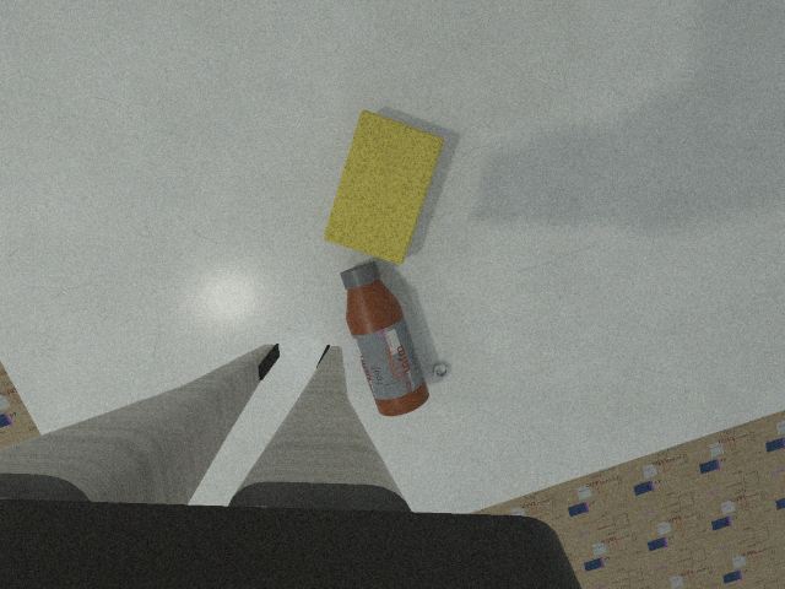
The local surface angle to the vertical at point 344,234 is 90°.
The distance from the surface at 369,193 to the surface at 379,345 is 11cm.
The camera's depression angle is 80°.
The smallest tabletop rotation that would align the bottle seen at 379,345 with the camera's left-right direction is 72°.
